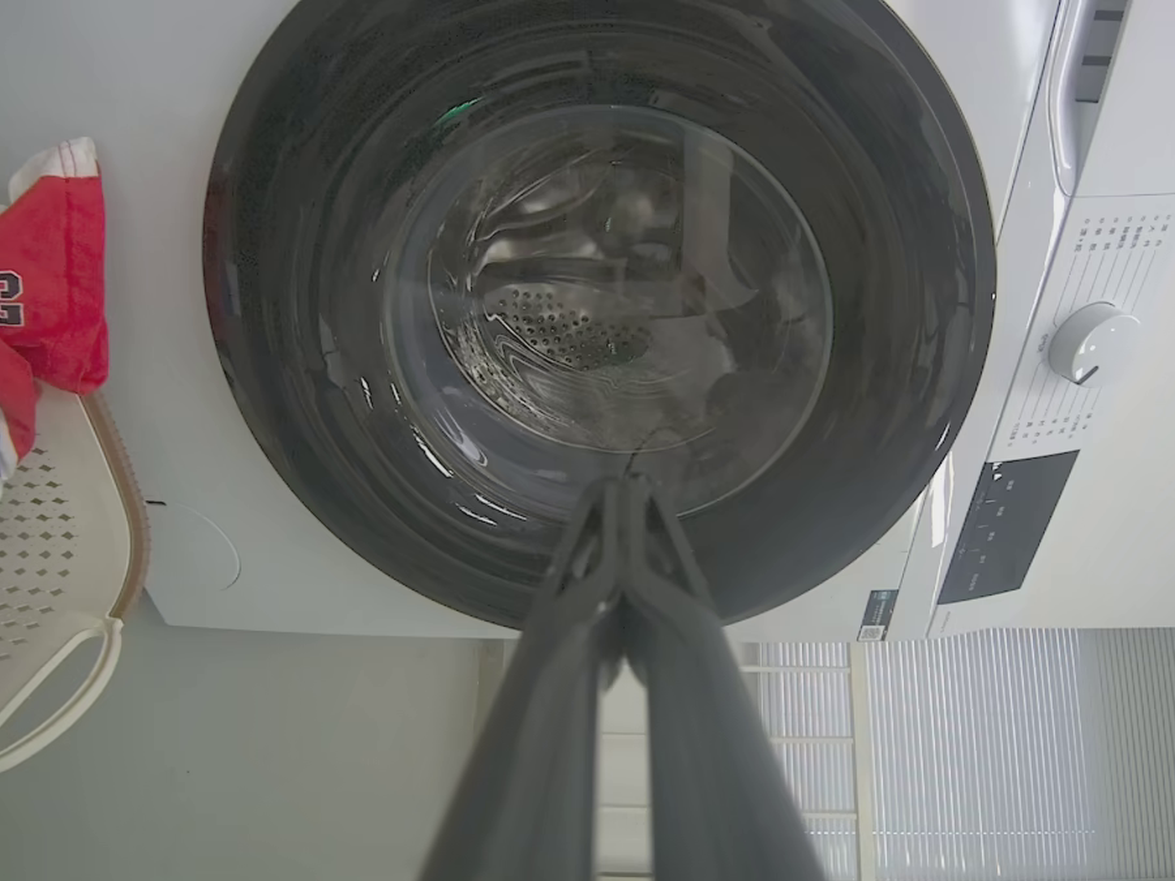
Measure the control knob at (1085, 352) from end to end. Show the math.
True size ≈ 5.7 cm
Edge pixels: (1070, 379), (1113, 305)
Size in the image = √((1113 − 1070)² + (379 − 305)²) = 86 px
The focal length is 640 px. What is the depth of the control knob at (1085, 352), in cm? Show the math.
Distance from the camera = focal length × true size / size in the image = 640 × 5.7 / 86 = 42.4 cm
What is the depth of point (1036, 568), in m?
0.581
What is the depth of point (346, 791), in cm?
100.8
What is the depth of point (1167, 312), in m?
0.444
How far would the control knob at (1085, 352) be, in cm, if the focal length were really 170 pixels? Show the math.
Distance from the camera = focal length × true size / size in the image = 170 × 5.7 / 86 = 11.3 cm
